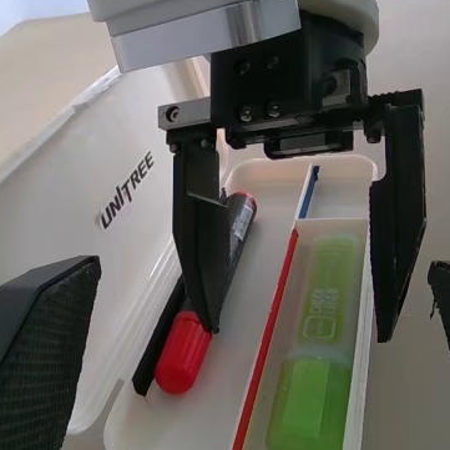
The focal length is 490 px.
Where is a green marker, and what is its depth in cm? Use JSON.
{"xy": [309, 410], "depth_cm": 16.3}
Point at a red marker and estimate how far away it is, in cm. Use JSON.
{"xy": [185, 352], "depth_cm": 19.3}
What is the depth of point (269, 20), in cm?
11.0
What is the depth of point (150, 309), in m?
0.211
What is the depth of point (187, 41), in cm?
11.4
